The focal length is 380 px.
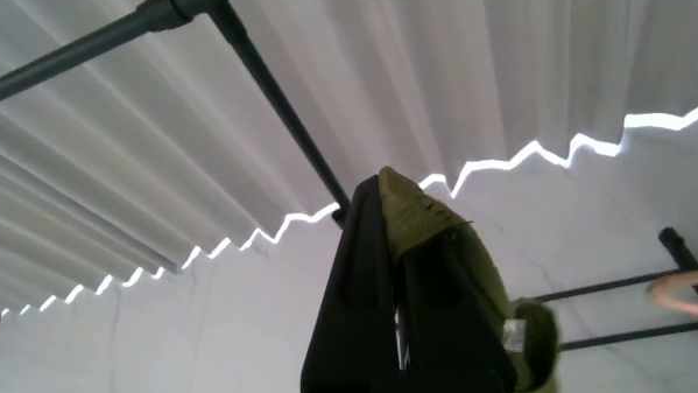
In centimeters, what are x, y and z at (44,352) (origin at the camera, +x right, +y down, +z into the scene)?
(-150.1, 77.2, 183.7)

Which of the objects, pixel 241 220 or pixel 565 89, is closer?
pixel 565 89

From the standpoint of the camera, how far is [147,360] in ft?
5.175

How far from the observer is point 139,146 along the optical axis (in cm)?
126.8

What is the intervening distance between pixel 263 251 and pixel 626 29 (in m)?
1.506

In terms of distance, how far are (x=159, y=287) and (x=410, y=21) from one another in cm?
162.7

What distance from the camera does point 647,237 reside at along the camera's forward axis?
1117 millimetres

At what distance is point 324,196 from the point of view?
1.567m

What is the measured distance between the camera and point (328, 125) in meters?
1.295

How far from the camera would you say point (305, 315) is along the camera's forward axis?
4.637 ft

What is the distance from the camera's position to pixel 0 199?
1400 millimetres

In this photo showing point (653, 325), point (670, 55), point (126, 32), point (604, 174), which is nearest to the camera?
point (126, 32)

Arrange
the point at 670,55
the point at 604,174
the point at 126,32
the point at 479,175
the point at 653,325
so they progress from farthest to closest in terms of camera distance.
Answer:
the point at 479,175
the point at 604,174
the point at 670,55
the point at 653,325
the point at 126,32

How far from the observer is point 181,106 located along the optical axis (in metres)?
1.181

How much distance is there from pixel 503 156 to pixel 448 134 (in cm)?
26.1

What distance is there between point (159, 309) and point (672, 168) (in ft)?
6.898

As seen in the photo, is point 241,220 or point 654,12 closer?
point 654,12

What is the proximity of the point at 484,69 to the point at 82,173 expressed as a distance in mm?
1429

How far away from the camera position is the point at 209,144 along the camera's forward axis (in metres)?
1.303

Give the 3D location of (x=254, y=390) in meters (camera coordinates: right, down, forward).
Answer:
(-0.333, 0.688, 1.319)

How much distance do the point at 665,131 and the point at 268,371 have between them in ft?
5.409

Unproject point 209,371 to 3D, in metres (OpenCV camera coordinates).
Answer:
(-0.538, 0.676, 1.435)

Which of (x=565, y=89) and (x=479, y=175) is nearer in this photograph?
(x=565, y=89)
